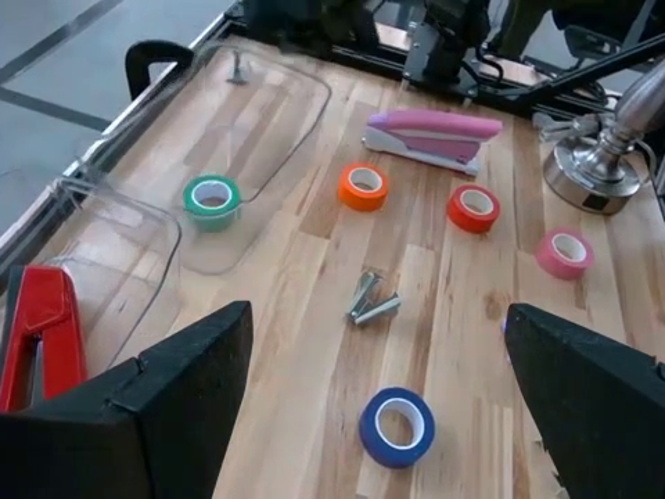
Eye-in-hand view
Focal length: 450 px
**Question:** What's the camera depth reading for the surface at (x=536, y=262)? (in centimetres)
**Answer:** 54.7 cm

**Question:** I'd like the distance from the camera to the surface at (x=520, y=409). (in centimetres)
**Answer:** 42.4 cm

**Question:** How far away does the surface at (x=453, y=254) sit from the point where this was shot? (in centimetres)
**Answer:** 53.6 cm

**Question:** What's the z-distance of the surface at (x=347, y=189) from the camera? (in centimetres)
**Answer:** 54.8 cm

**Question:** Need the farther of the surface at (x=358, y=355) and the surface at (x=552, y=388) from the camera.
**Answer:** The surface at (x=358, y=355)

